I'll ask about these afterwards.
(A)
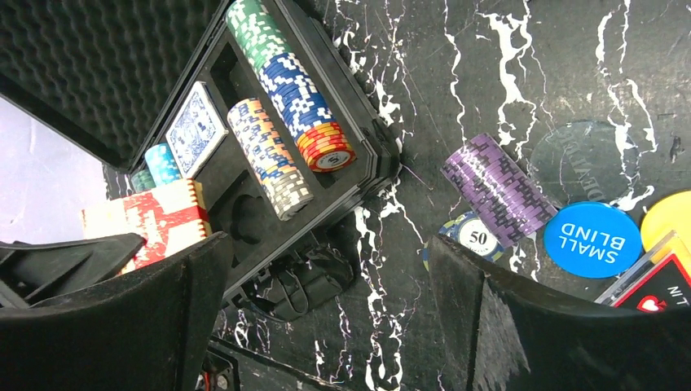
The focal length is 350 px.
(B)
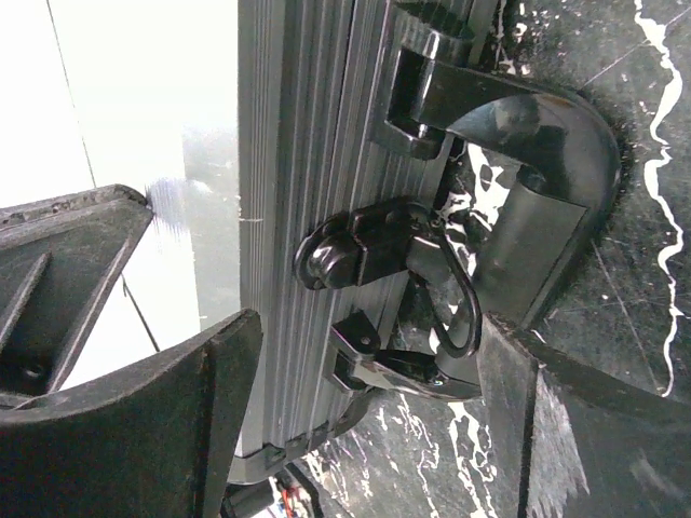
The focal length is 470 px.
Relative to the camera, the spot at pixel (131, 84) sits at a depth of 15 cm.
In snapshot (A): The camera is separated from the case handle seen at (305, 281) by 35 cm.
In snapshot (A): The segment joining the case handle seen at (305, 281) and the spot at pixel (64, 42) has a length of 38 cm.
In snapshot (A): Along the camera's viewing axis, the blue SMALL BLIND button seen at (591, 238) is 21 cm out.
